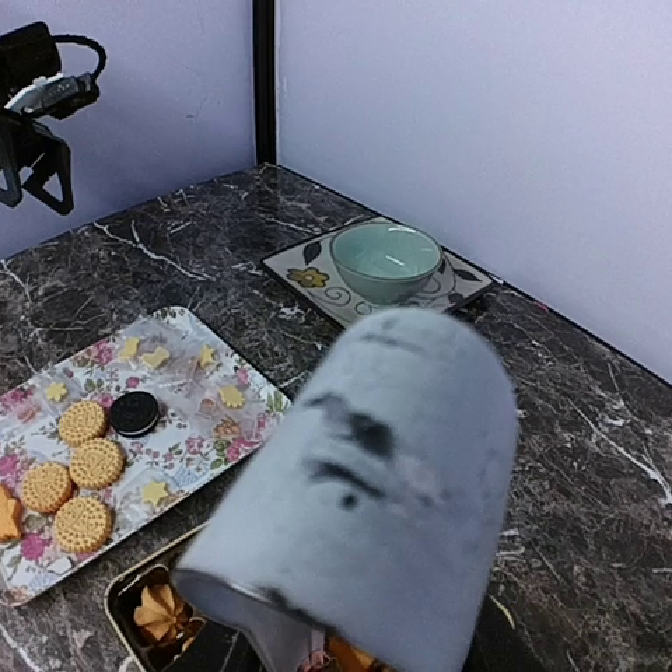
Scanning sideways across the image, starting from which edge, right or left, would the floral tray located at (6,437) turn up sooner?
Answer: left
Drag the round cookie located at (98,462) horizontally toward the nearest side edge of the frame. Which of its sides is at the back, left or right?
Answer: right
